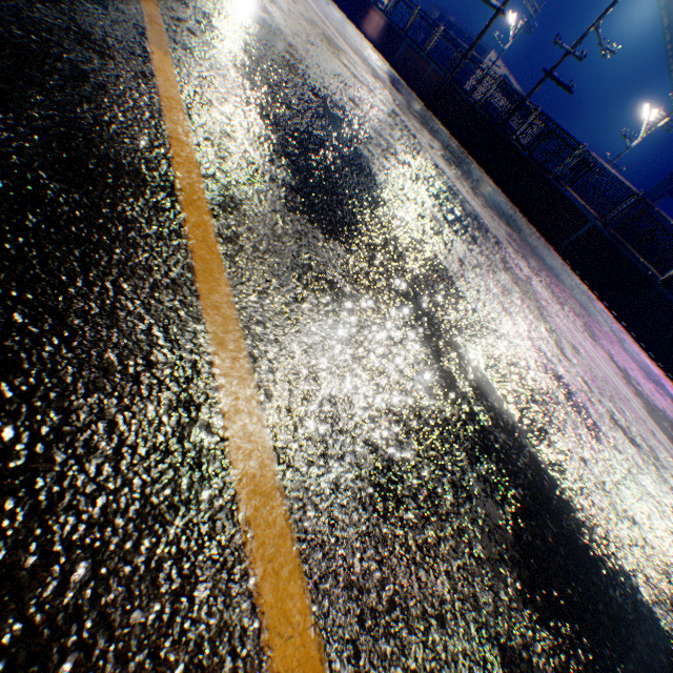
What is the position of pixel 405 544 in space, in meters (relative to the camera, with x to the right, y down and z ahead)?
(0.23, 0.70, 1.13)

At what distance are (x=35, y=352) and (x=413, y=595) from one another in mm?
1254

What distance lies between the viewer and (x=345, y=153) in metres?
3.43

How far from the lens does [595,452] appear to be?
8.83 ft

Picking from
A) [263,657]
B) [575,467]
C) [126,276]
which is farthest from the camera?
[575,467]

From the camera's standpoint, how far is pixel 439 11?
48281mm

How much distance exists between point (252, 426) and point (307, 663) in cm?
58

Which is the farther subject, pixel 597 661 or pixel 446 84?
pixel 446 84

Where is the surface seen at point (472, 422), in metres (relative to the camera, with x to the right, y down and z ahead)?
(0.75, 0.47, 1.84)

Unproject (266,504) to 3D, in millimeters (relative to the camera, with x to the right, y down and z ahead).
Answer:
(-195, 467, 937)

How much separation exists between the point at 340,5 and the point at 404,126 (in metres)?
22.2

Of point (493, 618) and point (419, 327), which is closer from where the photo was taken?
point (493, 618)

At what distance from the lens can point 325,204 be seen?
238 cm

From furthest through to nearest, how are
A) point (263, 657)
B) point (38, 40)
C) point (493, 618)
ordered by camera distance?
1. point (38, 40)
2. point (493, 618)
3. point (263, 657)

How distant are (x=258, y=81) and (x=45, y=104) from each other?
231 cm

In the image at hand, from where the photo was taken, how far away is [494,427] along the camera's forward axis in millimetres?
1956

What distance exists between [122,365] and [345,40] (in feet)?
47.0

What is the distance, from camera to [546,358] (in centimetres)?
343

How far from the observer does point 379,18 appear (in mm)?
18984

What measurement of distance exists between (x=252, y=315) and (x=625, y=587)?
7.82 feet

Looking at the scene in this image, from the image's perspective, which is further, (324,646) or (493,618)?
(493,618)

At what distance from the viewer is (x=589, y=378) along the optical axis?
13.2ft

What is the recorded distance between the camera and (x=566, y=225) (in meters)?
11.5
